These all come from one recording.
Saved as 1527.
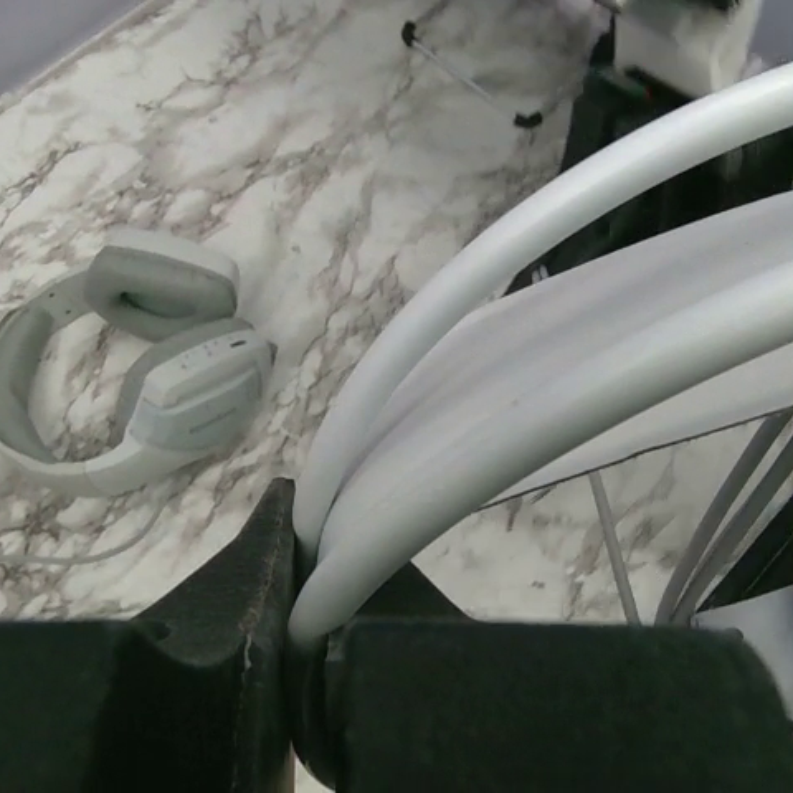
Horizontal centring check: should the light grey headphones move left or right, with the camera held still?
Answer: Right
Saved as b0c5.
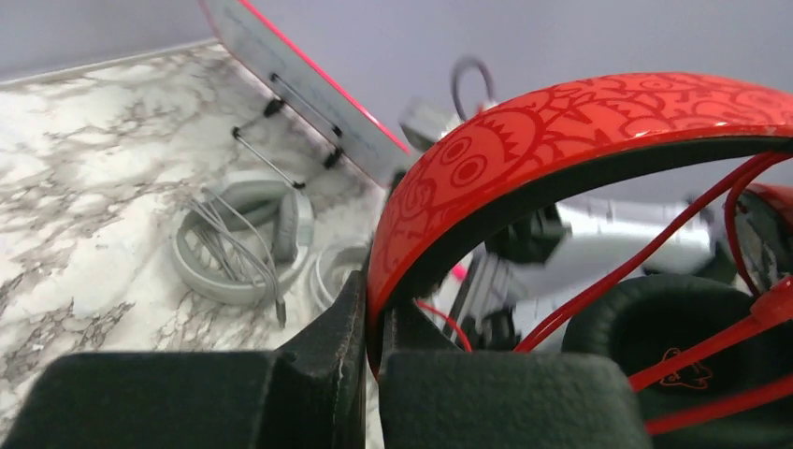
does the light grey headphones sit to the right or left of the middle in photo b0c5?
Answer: Left
